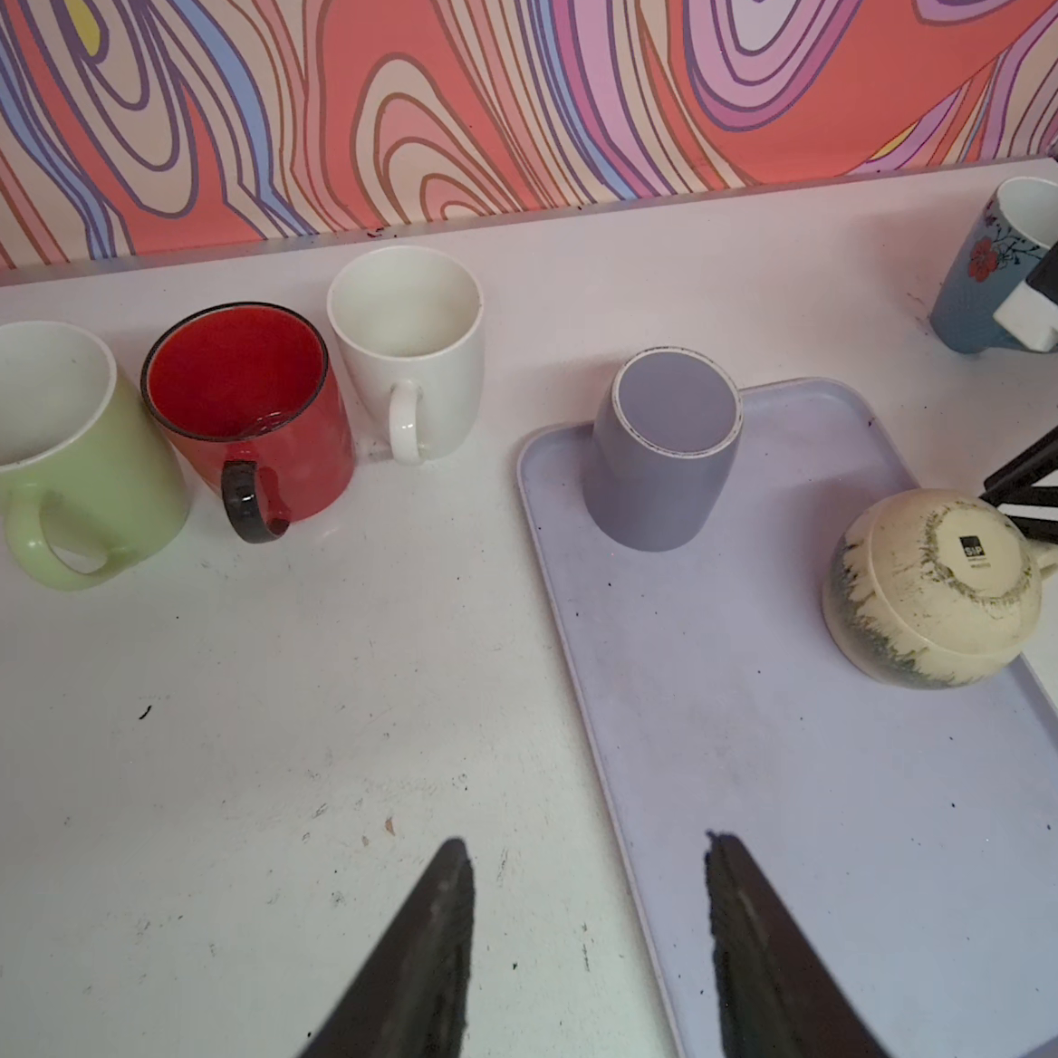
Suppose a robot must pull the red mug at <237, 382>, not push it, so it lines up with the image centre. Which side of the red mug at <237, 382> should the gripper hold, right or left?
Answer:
Right
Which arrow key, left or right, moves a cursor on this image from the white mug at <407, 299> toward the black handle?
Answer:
Left
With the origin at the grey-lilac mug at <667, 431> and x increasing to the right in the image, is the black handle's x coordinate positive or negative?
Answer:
Negative
